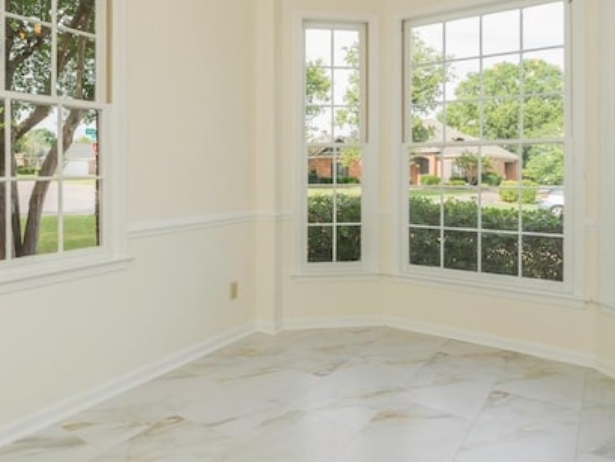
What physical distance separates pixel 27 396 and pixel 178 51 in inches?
87.8

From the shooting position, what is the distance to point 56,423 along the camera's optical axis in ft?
9.11

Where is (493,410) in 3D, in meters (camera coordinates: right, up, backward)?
(1.01, -0.97, -3.04)

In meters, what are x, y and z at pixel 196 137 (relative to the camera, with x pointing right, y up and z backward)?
(-0.78, 0.65, -3.69)

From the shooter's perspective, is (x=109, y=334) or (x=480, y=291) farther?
(x=480, y=291)

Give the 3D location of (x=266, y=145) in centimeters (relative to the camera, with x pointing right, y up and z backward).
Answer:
(-33, 69, -429)

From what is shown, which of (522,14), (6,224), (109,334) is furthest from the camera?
(522,14)

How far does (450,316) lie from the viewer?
4.36 metres

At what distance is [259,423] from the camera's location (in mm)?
2826

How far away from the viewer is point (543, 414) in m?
3.00

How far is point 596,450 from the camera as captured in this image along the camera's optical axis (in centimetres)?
264

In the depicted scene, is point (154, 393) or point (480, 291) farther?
point (480, 291)

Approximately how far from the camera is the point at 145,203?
3295 millimetres

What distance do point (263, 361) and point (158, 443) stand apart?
1.20 m

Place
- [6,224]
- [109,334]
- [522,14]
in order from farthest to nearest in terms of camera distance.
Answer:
[522,14] → [109,334] → [6,224]

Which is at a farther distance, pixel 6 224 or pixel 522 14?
pixel 522 14

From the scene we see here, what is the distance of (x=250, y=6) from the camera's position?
4168 mm

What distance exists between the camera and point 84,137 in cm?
296

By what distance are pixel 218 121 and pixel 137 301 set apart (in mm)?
1448

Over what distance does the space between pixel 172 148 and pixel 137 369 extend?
4.63ft

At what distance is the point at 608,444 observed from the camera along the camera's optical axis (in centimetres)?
270

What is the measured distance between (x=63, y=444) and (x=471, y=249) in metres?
3.09

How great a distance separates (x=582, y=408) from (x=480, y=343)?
3.69ft
